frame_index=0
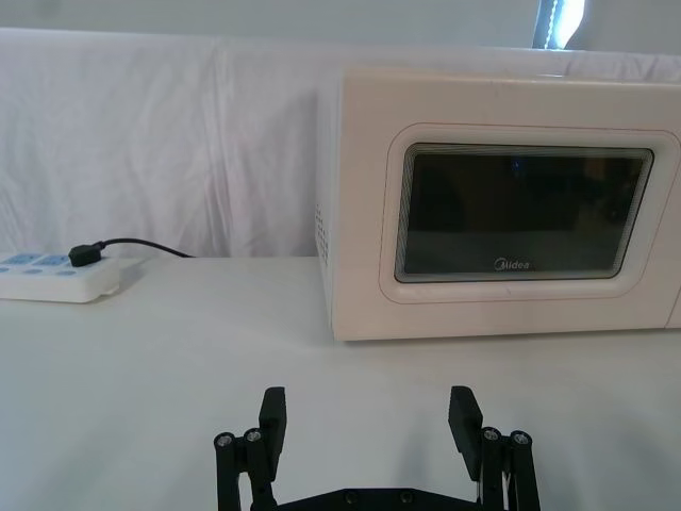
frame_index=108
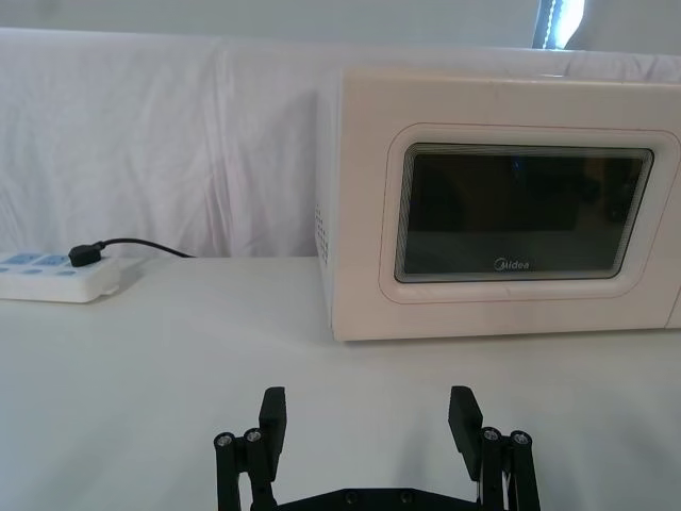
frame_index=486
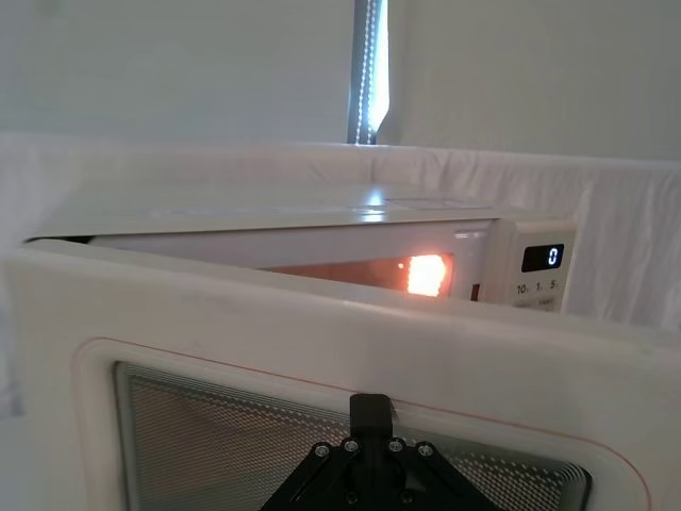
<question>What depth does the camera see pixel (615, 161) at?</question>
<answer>88.1 cm</answer>
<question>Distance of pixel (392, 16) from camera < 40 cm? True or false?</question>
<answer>false</answer>
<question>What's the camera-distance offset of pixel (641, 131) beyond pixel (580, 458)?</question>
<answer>91.3 cm</answer>
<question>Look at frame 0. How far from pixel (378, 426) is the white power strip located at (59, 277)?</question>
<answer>39.0 cm</answer>
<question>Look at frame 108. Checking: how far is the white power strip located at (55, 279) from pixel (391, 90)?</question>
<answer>41.6 cm</answer>
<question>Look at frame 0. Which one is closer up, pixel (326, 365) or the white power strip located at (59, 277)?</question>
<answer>pixel (326, 365)</answer>
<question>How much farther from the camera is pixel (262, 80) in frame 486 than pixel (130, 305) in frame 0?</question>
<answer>31.2 cm</answer>
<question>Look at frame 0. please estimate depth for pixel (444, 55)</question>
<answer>61.7 cm</answer>
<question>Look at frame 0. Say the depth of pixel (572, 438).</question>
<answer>30.8 cm</answer>
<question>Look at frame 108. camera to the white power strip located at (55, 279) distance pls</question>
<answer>46.7 cm</answer>
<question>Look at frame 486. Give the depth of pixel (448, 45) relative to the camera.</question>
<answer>89.2 cm</answer>
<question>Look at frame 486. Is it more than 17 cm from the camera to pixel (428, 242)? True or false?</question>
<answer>true</answer>
